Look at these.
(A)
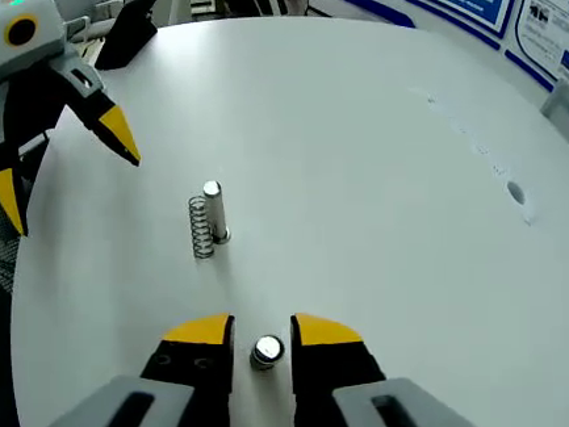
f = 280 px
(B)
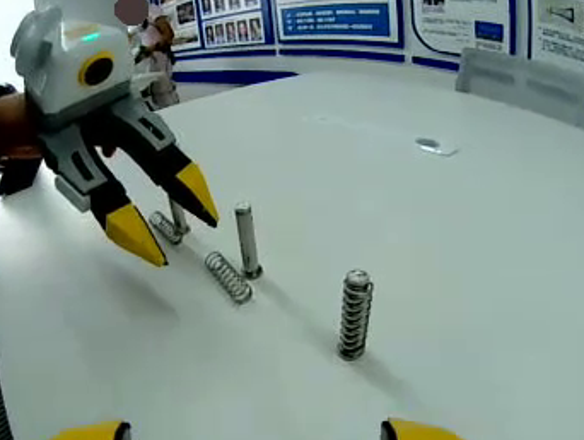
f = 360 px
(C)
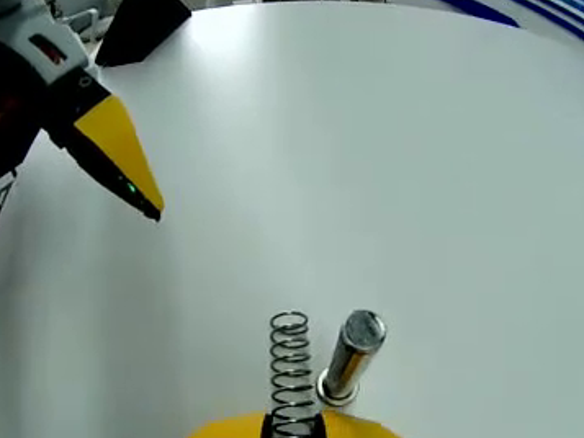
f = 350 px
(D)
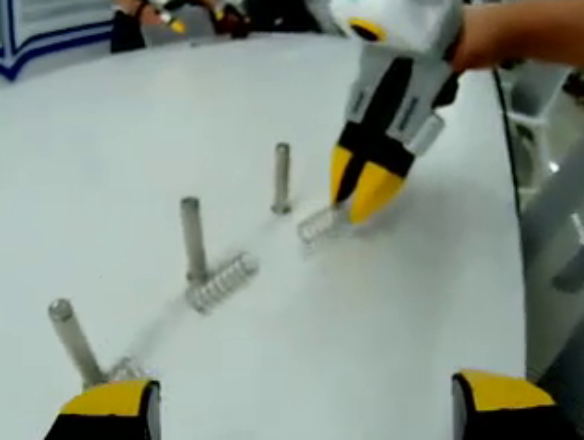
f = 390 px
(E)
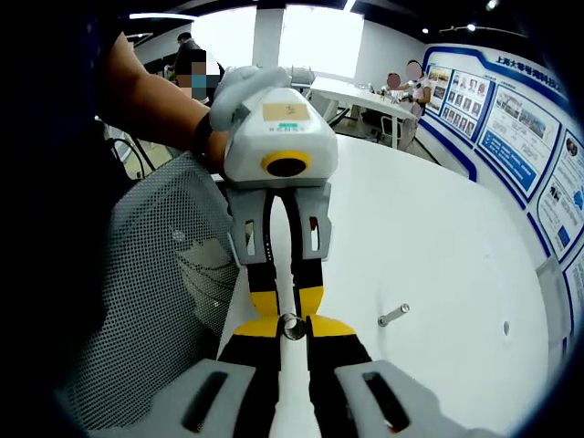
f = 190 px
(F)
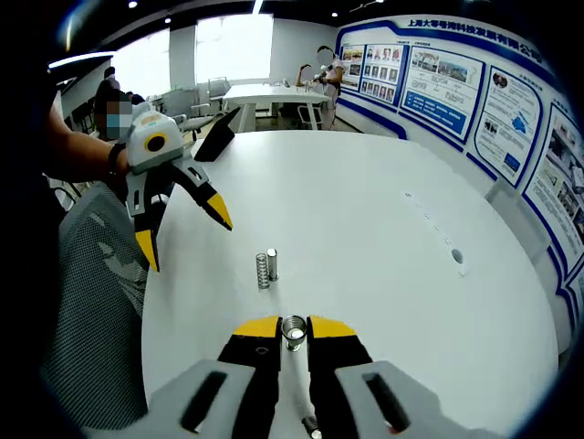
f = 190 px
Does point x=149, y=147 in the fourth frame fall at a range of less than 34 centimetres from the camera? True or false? False
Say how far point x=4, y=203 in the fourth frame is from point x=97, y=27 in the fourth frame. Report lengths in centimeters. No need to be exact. 236 centimetres
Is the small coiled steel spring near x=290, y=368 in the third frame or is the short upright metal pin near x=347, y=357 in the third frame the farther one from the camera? The small coiled steel spring
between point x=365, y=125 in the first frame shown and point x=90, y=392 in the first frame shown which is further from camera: Point x=365, y=125 in the first frame shown
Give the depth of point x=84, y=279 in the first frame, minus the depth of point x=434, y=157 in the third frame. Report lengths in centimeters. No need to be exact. -5 centimetres
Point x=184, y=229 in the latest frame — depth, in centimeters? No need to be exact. 31 centimetres
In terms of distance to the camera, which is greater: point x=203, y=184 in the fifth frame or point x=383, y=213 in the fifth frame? Point x=383, y=213 in the fifth frame
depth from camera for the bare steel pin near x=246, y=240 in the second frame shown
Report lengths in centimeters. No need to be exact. 26 centimetres
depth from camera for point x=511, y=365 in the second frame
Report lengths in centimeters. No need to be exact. 18 centimetres
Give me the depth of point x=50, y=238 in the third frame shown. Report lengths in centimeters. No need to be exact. 18 centimetres
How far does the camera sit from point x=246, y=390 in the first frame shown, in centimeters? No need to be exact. 15 centimetres
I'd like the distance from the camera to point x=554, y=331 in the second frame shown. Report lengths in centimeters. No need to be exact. 20 centimetres
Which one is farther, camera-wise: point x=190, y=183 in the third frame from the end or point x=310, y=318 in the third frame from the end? Point x=190, y=183 in the third frame from the end
